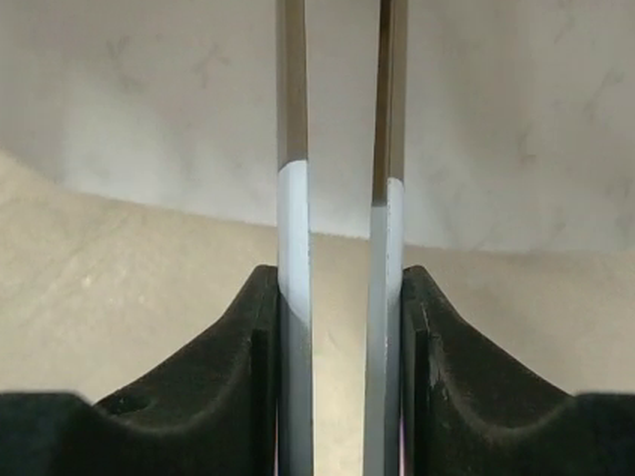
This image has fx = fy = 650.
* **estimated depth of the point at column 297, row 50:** 23.8 centimetres
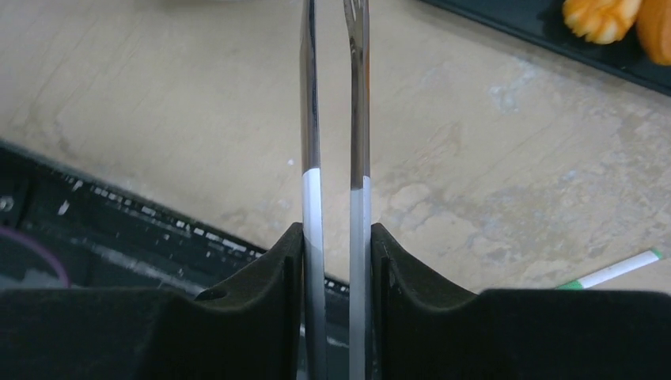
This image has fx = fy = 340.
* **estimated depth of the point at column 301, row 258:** 11.9 centimetres
